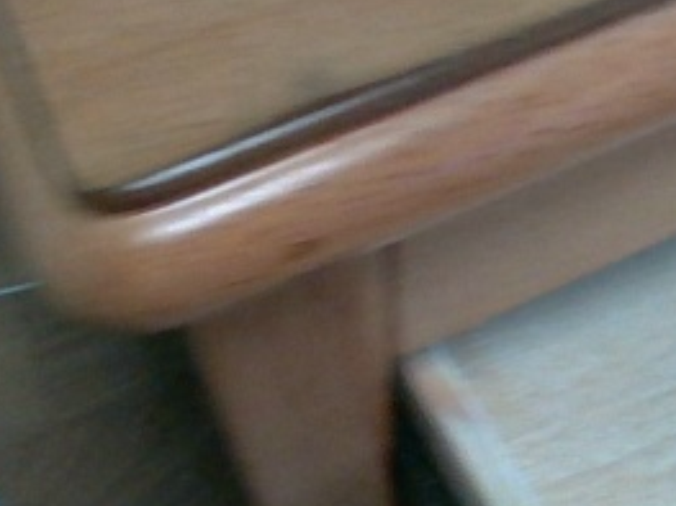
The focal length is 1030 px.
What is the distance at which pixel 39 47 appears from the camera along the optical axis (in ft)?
0.52

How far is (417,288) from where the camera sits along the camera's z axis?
0.660ft

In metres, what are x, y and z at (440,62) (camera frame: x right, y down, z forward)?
(0.015, -0.027, 0.149)

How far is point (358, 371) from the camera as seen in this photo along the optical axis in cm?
21.7

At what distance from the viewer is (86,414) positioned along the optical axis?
0.71 m

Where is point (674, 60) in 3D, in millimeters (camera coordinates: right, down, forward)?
(50, -28, 154)

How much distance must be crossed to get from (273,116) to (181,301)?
0.095 ft

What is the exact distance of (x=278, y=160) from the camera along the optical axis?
142 mm

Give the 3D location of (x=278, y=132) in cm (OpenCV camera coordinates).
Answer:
(-0.8, -1.7, 14.3)

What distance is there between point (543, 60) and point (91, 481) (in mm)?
592

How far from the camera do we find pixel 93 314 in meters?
0.14

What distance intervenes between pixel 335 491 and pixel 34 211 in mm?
144

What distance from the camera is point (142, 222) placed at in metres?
0.14

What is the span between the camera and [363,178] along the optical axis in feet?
0.47

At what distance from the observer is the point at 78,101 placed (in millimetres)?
151
